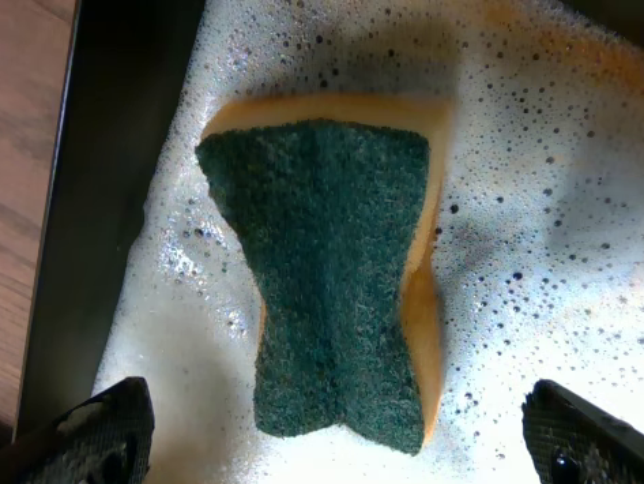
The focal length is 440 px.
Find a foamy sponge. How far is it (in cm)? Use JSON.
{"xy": [328, 274], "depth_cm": 10.6}
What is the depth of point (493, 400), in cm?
14.1
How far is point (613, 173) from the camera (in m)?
0.106
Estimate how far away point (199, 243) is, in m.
0.138
